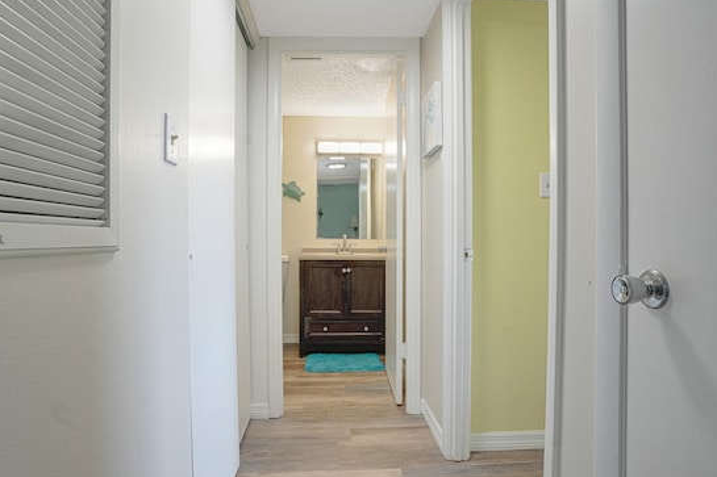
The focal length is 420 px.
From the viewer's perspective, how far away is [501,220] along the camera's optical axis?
2.09 meters

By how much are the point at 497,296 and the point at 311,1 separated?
1.77 m

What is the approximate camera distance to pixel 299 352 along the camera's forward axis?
3.87 meters

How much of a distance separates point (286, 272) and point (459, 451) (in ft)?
8.58

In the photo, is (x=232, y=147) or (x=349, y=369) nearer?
(x=232, y=147)

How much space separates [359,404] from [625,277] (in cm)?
231

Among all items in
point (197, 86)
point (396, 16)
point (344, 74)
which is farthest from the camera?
point (344, 74)

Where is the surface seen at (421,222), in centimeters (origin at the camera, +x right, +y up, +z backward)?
(39, 10, -254)

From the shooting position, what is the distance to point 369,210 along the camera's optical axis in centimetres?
441

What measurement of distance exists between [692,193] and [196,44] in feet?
4.47

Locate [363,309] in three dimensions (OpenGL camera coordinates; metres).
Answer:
(0.05, -0.65, -3.81)

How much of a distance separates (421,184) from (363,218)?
1.92m

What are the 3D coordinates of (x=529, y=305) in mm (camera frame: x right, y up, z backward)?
(869, -341, -2106)

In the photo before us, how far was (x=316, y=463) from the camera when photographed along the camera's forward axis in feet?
6.39

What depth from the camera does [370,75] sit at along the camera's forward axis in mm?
3321

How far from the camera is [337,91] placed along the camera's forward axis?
3.67 meters

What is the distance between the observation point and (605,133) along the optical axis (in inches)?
28.2

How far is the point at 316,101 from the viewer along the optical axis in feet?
13.0

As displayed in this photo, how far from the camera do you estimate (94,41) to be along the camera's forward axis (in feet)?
2.38

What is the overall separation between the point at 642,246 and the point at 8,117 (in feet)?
3.00

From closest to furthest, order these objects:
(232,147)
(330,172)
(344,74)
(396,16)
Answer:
(232,147) → (396,16) → (344,74) → (330,172)

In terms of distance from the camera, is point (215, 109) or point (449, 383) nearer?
point (215, 109)

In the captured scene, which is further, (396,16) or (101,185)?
(396,16)
